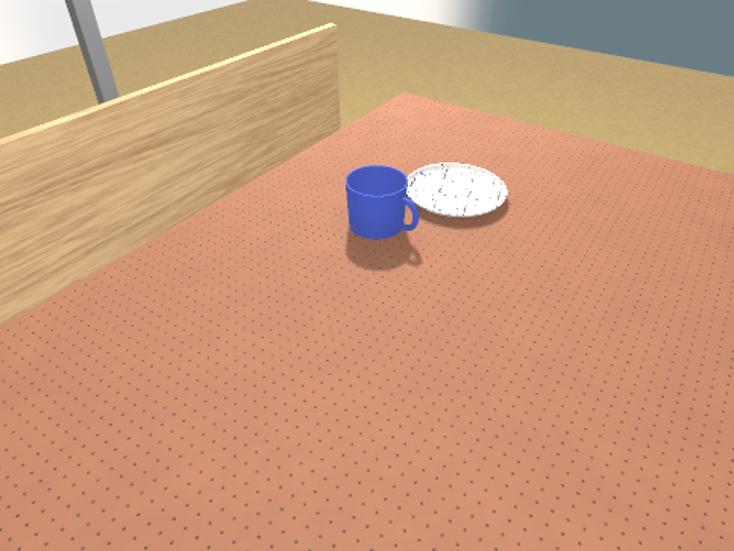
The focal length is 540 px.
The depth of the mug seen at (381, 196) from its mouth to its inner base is 80 millimetres.
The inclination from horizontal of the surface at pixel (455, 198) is 0°.
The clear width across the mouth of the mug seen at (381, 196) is 94 millimetres.
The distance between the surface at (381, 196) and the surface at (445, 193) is 200 millimetres.
